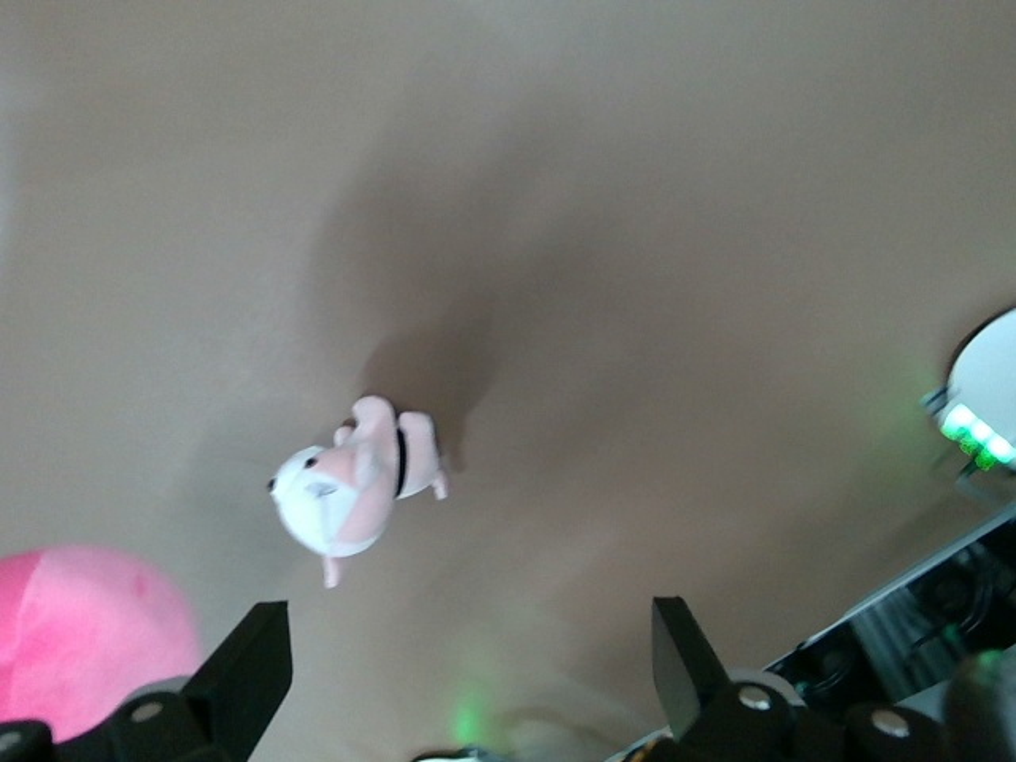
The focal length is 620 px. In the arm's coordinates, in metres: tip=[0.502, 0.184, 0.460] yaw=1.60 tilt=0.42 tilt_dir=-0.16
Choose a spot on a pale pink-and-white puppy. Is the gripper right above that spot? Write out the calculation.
Pale pink-and-white puppy: at (353, 486)
Going straight down, the gripper lands at: (535, 195)
Offset right in the picture: about -0.158 m
Offset up in the picture: about -0.225 m
Picture right, in the arm's axes = (cos(yaw), sin(yaw)) = (cos(1.60), sin(1.60)) = (-0.029, 1.000)
Picture up, in the arm's axes = (-sin(yaw), cos(yaw)) = (-1.000, -0.029)
Move = offset right * picture right + offset up * picture up = -0.158 * (-0.029, 1.000) + (-0.225) * (-1.000, -0.029) = (0.230, -0.151) m
New position = tip + move = (0.502, 0.184) + (0.230, -0.151) = (0.732, 0.033) m
Length of the move = sqrt(0.230^2 + (-0.151)^2) = 0.275 m
Lined up (within 0.02 m)? 0.275 >= 0.02, so no
